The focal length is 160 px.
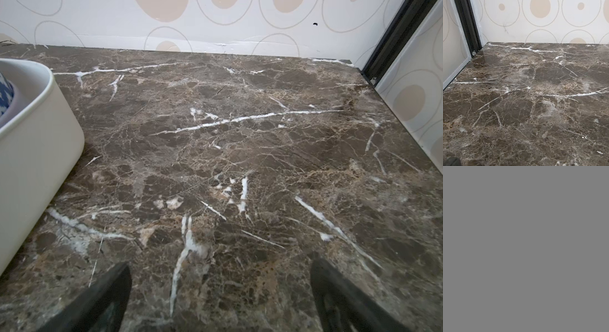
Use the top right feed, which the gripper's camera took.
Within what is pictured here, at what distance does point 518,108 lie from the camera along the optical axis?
288mm

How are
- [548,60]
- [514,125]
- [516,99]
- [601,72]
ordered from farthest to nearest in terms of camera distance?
[548,60] > [601,72] > [516,99] > [514,125]

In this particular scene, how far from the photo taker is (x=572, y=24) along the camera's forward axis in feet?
1.476

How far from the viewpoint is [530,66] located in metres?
0.391

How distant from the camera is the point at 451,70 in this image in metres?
0.469

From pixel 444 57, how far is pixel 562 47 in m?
0.312

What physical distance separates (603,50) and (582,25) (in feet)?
0.305

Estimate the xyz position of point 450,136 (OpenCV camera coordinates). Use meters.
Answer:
(-0.111, 0.074, 0.260)

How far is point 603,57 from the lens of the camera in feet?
1.274

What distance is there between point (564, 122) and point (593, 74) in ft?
0.468

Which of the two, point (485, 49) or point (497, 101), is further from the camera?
point (485, 49)

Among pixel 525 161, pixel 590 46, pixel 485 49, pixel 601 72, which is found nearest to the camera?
pixel 525 161

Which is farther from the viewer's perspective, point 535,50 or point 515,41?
point 515,41

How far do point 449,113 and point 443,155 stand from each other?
0.252 ft

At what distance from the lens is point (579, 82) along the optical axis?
324 millimetres

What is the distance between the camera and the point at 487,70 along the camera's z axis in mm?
391

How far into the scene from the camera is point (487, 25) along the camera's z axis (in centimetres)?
50.8

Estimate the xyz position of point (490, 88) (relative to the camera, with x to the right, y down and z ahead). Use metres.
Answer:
(-0.070, 0.009, 0.341)

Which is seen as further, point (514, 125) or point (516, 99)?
point (516, 99)

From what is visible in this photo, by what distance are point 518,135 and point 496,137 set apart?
3.2 centimetres

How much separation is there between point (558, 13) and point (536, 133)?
330 millimetres

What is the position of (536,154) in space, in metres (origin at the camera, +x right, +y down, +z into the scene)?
(0.015, 0.088, 0.221)

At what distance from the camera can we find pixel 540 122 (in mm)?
261
